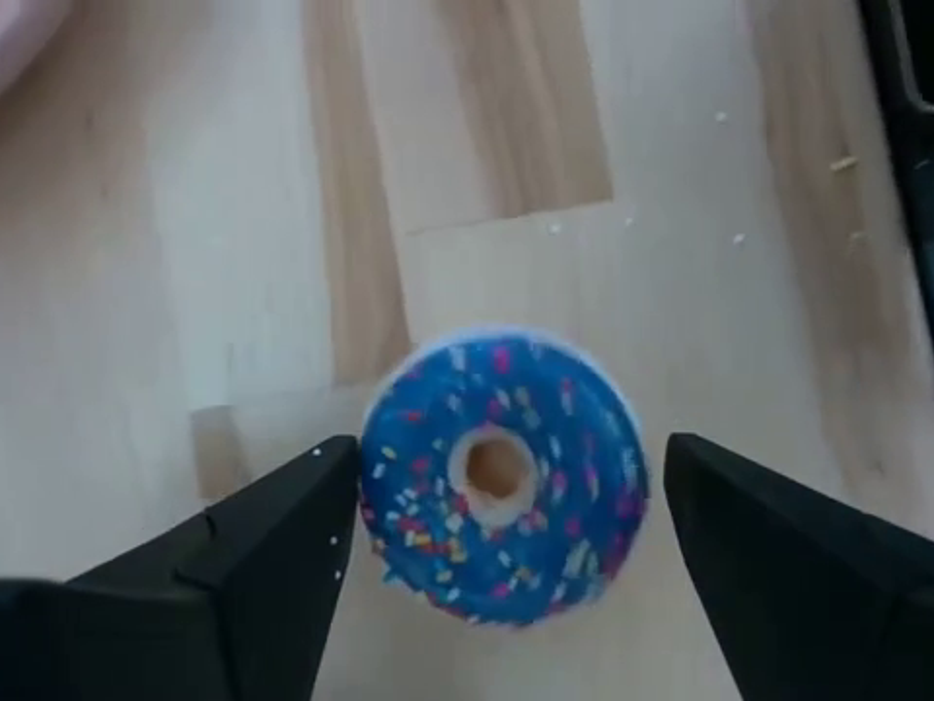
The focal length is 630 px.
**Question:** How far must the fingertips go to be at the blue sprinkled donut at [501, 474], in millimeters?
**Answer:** About 9 mm

